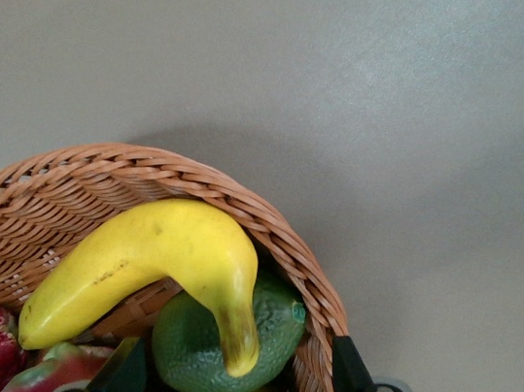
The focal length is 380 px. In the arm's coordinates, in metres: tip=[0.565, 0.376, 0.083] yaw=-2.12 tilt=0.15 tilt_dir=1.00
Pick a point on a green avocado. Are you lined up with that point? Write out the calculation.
Green avocado: at (192, 351)
Where the gripper would land: (238, 347)
Gap right in the image ≈ -0.021 m
Gap up in the image ≈ -0.004 m
Image right, in the arm's axes = (cos(yaw), sin(yaw)) = (cos(-2.12), sin(-2.12)) = (-0.522, -0.853)
Image up, in the arm's axes = (-sin(yaw), cos(yaw)) = (0.853, -0.522)
Move = gap right × image right + gap up × image up = -0.021 × (-0.522, -0.853) + (-0.004) × (0.853, -0.522) = (0.008, 0.020) m
Target = tip + move = (0.565, 0.376) + (0.008, 0.020) = (0.573, 0.396) m
Length of the move = √(0.008² + 0.020²) = 0.022 m
Lined up (within 0.02 m)? 0.022 ≥ 0.02, so no
